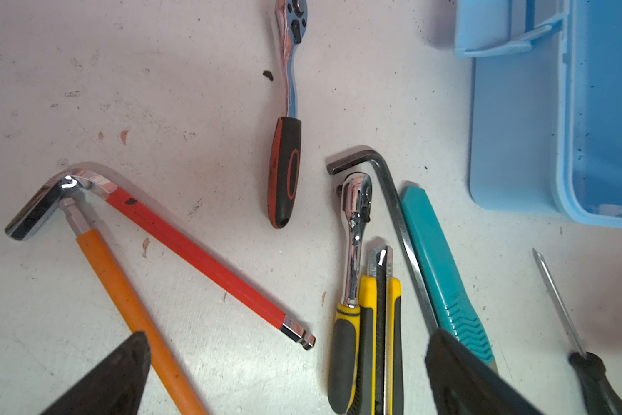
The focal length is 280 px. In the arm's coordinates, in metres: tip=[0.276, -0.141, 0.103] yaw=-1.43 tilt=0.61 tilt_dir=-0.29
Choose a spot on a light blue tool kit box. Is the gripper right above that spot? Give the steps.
Light blue tool kit box: pixel (570, 20)
Where the gripper would land: (244, 289)
Error right in the picture ≈ 0.193 m
Error up in the picture ≈ 0.155 m
Picture right, in the arm's axes = (cos(yaw), sin(yaw)) = (cos(-1.43), sin(-1.43)) = (0.140, -0.990)
Picture up, in the arm's axes = (-sin(yaw), cos(yaw)) = (0.990, 0.140)
Move = error right * picture right + error up * picture up = 0.193 * (0.140, -0.990) + 0.155 * (0.990, 0.140) = (0.180, -0.169) m
New position = tip + move = (0.276, -0.141) + (0.180, -0.169) = (0.456, -0.310) m
Length of the move = sqrt(0.180^2 + (-0.169)^2) = 0.247 m
Lined up (within 0.02 m)? 0.247 >= 0.02, so no
